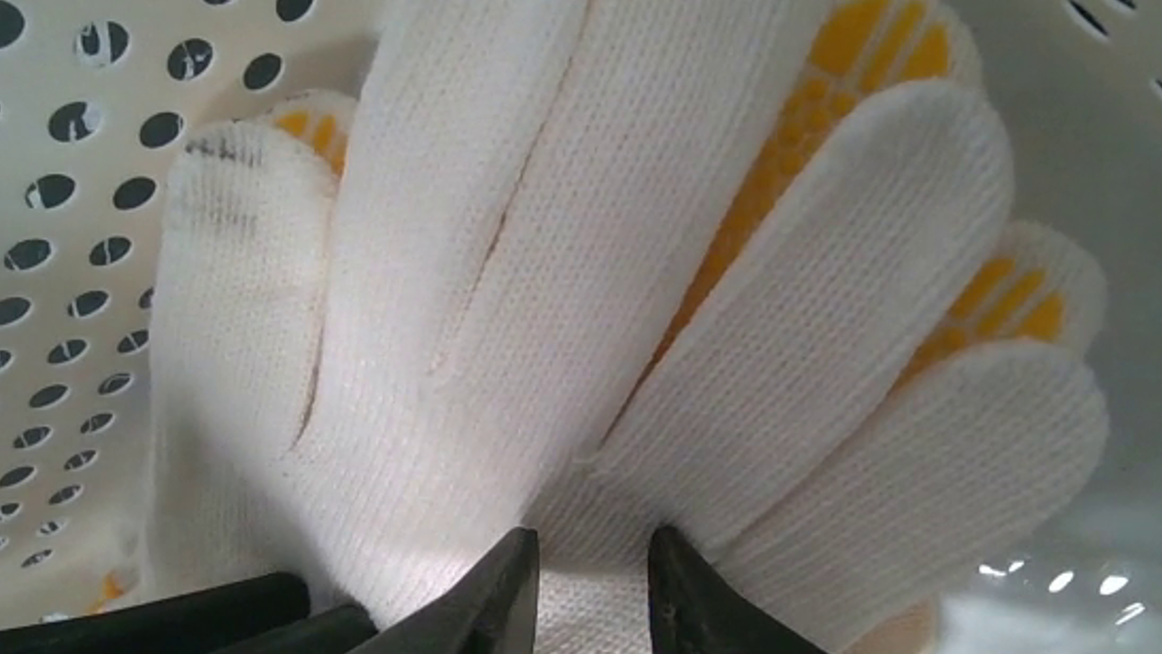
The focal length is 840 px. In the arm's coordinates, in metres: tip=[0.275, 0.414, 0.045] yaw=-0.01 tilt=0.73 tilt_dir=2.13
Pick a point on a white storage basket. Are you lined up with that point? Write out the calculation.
White storage basket: pixel (86, 37)
Spot straight below the gripper: (595, 547)
Error right in the image ≈ -0.084 m
Error up in the image ≈ 0.087 m
Image right, in the arm's axes = (cos(yaw), sin(yaw)) = (cos(-0.01), sin(-0.01)) = (1.000, -0.010)
Image up, in the arm's axes = (-sin(yaw), cos(yaw)) = (0.010, 1.000)
Move = error right * image right + error up * image up = -0.084 * (1.000, -0.010) + 0.087 * (0.010, 1.000) = (-0.083, 0.088) m
New position = tip + move = (0.275, 0.414) + (-0.083, 0.088) = (0.192, 0.502) m
Length of the move = sqrt((-0.083)^2 + 0.088^2) = 0.121 m
Lined up (within 0.02 m)? 0.121 >= 0.02, so no
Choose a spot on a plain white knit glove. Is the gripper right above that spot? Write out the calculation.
Plain white knit glove: pixel (402, 364)
Spot straight below the gripper: (595, 547)
Error right in the image ≈ -0.030 m
Error up in the image ≈ 0.033 m
Image right, in the arm's axes = (cos(yaw), sin(yaw)) = (cos(-0.01), sin(-0.01)) = (1.000, -0.010)
Image up, in the arm's axes = (-sin(yaw), cos(yaw)) = (0.010, 1.000)
Move = error right * image right + error up * image up = -0.030 * (1.000, -0.010) + 0.033 * (0.010, 1.000) = (-0.030, 0.033) m
New position = tip + move = (0.275, 0.414) + (-0.030, 0.033) = (0.245, 0.447) m
Length of the move = sqrt((-0.030)^2 + 0.033^2) = 0.045 m
Lined up (within 0.02 m)? 0.045 >= 0.02, so no
